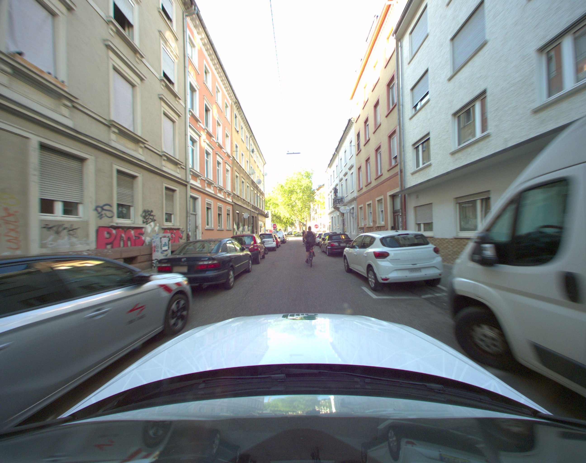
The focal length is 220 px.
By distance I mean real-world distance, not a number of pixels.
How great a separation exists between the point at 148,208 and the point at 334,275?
26.2ft

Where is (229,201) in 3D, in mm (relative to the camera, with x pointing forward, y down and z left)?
(19569, -2526, 6019)

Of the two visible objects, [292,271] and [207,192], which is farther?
[207,192]

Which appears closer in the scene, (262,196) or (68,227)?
(68,227)

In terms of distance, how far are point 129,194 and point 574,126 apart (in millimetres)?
10685

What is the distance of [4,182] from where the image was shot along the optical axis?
15.2 feet

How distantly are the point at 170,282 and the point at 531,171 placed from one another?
172 inches

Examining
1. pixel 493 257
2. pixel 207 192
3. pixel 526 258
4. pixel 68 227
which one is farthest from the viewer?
pixel 207 192

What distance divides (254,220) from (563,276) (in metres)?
31.1

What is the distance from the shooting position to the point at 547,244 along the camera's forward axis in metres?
1.72

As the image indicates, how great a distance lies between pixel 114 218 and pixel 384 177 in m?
13.9

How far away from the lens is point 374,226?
16143mm

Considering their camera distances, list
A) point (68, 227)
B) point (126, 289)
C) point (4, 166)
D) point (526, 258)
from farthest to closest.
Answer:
point (68, 227), point (4, 166), point (126, 289), point (526, 258)

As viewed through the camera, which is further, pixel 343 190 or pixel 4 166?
pixel 343 190

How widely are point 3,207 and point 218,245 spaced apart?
172 inches

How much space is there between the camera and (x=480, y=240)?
2.34m

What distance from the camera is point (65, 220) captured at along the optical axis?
5920 millimetres

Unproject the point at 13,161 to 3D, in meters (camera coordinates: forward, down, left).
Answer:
(4.81, -1.49, 6.22)

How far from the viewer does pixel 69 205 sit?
6502mm

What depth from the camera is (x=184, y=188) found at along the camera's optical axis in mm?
12031

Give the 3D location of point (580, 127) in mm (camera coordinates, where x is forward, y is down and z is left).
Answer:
(1554, -719, -2004)

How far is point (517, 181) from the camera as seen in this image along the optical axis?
6.66 feet

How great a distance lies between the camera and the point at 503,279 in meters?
2.18
